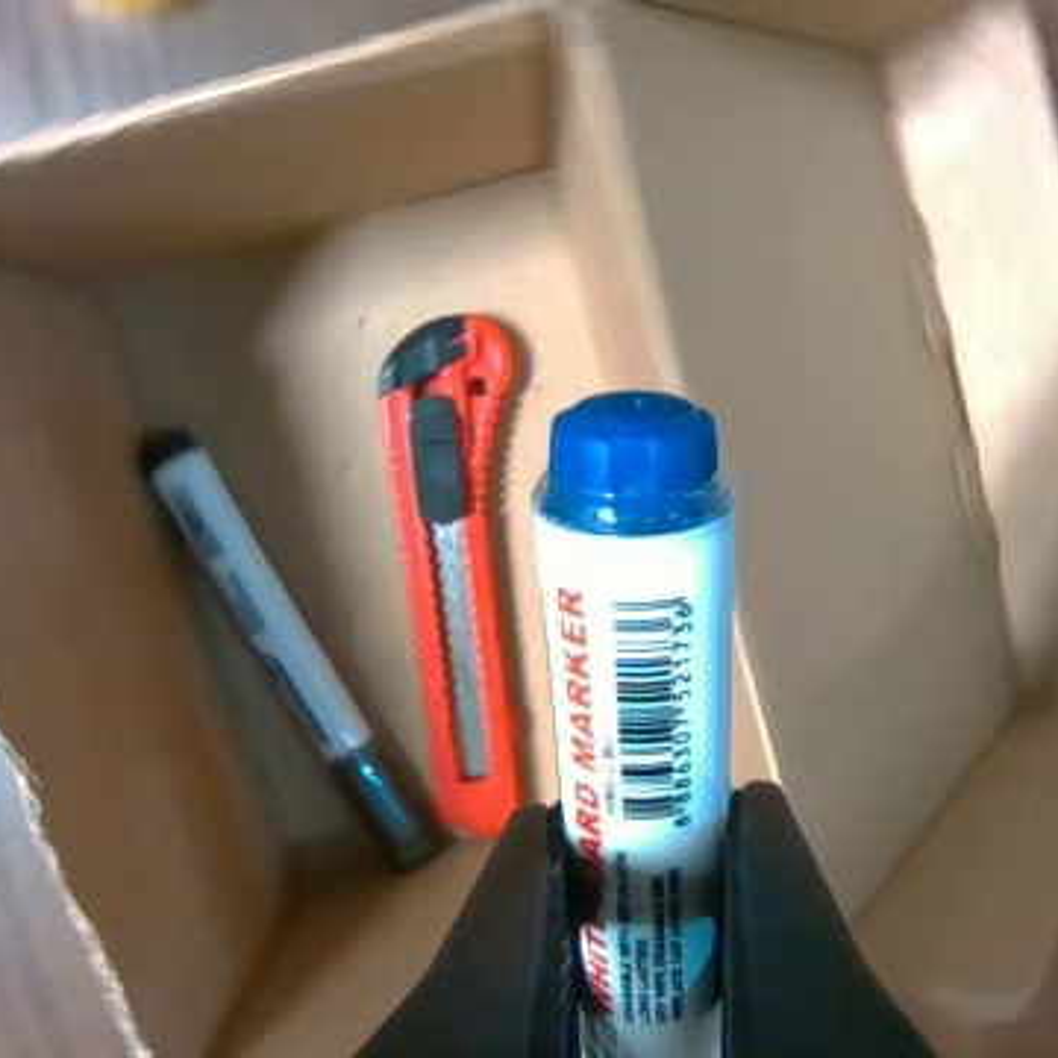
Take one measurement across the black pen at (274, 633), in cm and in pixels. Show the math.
Physical size ≈ 14.2 cm
Edge pixels: (159, 436), (410, 864)
Apparent size = √((410 - 159)² + (864 - 436)²) = 496 px
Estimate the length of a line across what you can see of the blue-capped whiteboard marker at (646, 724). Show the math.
Physical size ≈ 1.5 cm
Edge pixels: (553, 724), (733, 724)
Apparent size = 733 - 553 = 180 px
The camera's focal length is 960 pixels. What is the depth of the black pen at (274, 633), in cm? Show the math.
Distance from the camera = focal length · physical size / apparent size = 960 · 14.2 / 496 = 27.5 cm
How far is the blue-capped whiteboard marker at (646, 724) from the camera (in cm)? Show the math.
Distance from the camera = focal length · physical size / apparent size = 960 · 1.5 / 180 = 8.0 cm
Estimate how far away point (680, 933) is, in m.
0.086
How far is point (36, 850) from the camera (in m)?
0.279
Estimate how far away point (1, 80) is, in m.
0.252
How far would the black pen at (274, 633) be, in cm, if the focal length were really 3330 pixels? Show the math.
Distance from the camera = focal length · physical size / apparent size = 3330 · 14.2 / 496 = 95.3 cm
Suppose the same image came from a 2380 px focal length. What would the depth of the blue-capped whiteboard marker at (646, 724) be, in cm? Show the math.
Distance from the camera = focal length · physical size / apparent size = 2380 · 1.5 / 180 = 19.8 cm
